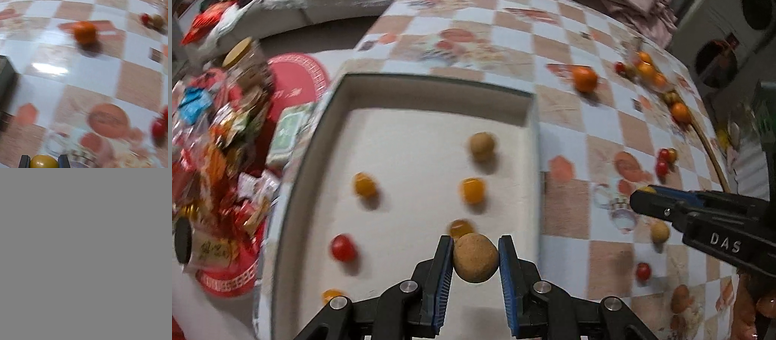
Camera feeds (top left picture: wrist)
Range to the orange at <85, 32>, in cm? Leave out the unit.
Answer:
22.2
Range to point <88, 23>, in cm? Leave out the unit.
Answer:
22.8
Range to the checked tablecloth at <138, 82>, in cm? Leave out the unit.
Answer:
21.5
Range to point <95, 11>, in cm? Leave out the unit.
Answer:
28.7
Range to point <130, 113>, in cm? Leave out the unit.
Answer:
19.5
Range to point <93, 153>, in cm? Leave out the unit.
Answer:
17.2
